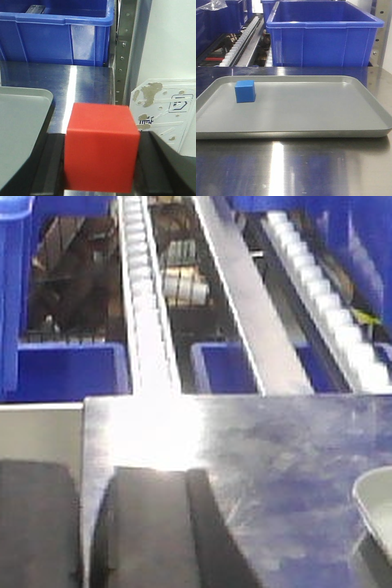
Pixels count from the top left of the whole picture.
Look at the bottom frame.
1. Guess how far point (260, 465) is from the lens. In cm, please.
49.1
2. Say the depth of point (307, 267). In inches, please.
34.4
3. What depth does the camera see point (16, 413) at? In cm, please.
57.5
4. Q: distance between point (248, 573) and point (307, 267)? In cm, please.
79.4
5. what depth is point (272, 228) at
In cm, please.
96.8
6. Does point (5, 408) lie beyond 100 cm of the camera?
no
